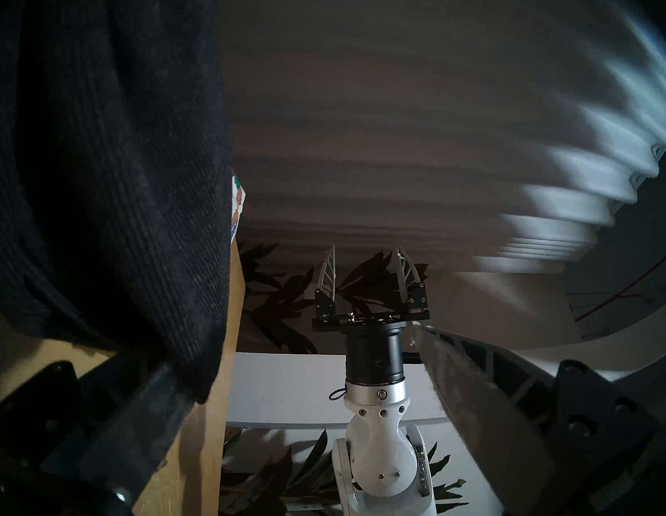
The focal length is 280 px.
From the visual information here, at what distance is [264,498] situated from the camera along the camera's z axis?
0.772 metres

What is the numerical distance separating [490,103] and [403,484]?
1091mm

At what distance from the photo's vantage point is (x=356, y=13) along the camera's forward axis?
646mm

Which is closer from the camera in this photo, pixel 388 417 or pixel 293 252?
pixel 388 417

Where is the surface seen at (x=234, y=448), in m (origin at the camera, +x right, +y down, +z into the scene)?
(-0.443, 0.867, 1.151)

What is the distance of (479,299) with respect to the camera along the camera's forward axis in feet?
5.716

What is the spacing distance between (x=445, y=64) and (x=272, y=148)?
629mm

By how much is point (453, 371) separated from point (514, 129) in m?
1.209

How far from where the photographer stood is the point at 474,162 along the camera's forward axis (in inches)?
42.28

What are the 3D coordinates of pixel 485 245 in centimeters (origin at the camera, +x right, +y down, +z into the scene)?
(88.5, -7.2, 156.1)

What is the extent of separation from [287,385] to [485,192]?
115.0 centimetres

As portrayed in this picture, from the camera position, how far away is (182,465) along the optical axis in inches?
11.82

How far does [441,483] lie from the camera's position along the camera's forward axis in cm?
95.6

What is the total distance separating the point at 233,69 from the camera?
739 millimetres

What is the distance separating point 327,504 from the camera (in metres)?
0.832

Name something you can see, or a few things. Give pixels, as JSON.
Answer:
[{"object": "black fabric", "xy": [103, 150]}]

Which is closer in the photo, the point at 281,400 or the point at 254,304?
the point at 281,400

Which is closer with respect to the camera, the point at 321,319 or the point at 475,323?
the point at 321,319
